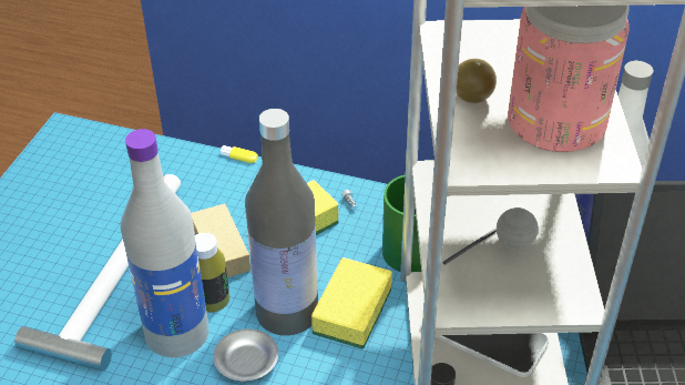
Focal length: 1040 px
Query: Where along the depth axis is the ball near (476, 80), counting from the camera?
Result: 91.2 centimetres
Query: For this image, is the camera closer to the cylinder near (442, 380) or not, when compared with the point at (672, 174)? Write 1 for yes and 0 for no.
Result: 1
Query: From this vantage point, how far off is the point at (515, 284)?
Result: 102.7 centimetres
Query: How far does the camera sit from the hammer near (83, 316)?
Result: 122.5 centimetres
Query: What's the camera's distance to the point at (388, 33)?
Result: 164.3 centimetres
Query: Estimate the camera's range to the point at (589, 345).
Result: 120.2 centimetres
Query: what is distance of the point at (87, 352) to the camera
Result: 118.4 centimetres
